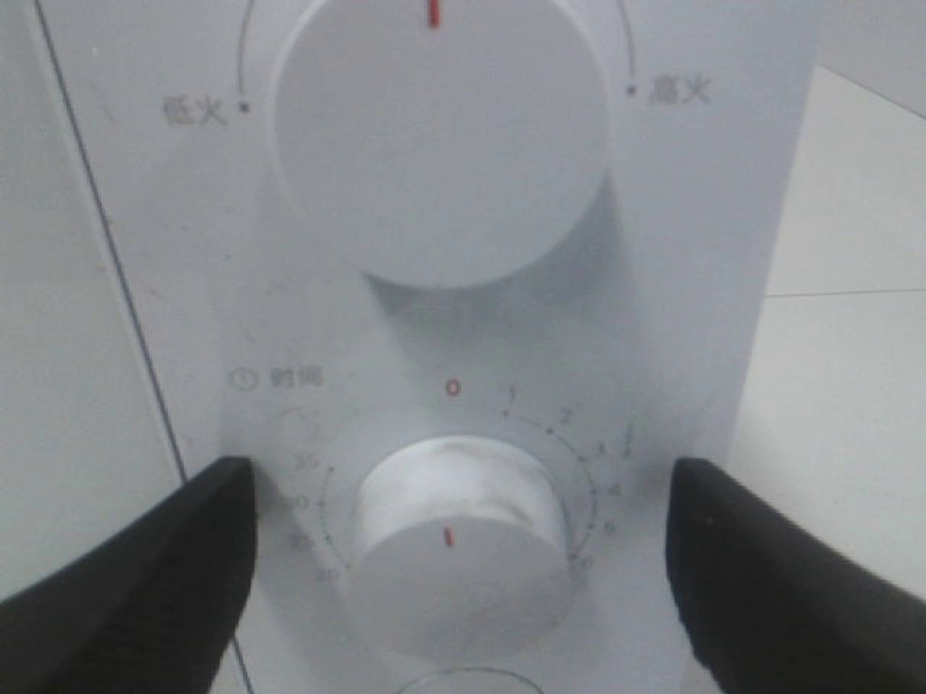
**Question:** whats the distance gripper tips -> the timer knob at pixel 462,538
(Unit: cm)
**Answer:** 1.1 cm.

